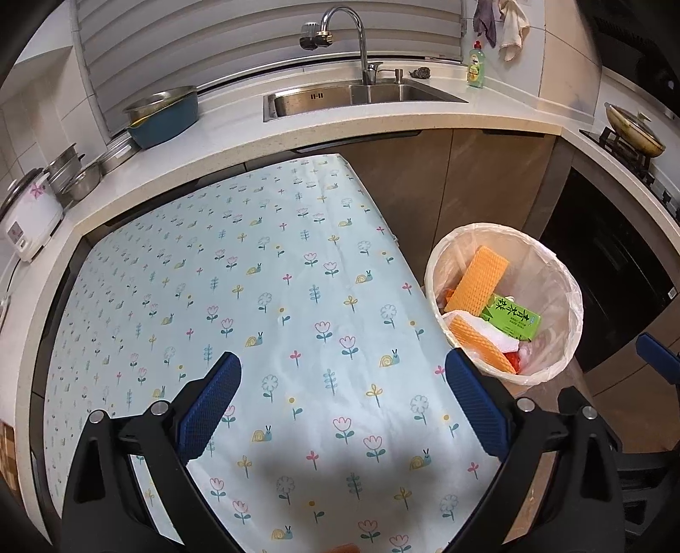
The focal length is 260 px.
Q: Quick one: the point at [548, 377] or the point at [217, 176], which is farther out from the camera?
A: the point at [217, 176]
Q: Quick one: the point at [375, 144] or the point at [510, 235], which is farther out from the camera?
A: the point at [375, 144]
Q: Quick one: the point at [324, 275] or the point at [387, 488], which is farther out from the camera?
A: the point at [324, 275]
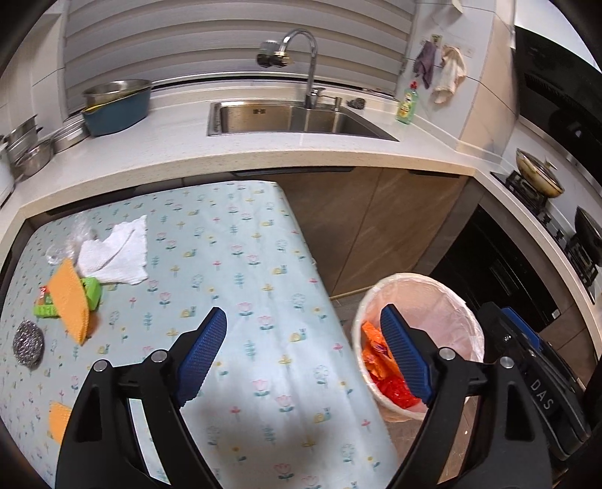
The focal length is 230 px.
Q: Quick one: the point at [463, 352] or the point at [376, 345], which is farther out from the camera?
A: the point at [376, 345]
Q: Quick one: the point at [407, 362] or the point at [290, 179], which is farther out from the camera?
A: the point at [290, 179]
Q: Quick one: the point at [481, 287] or the point at [132, 120], which is farther out from the camera?
A: the point at [481, 287]
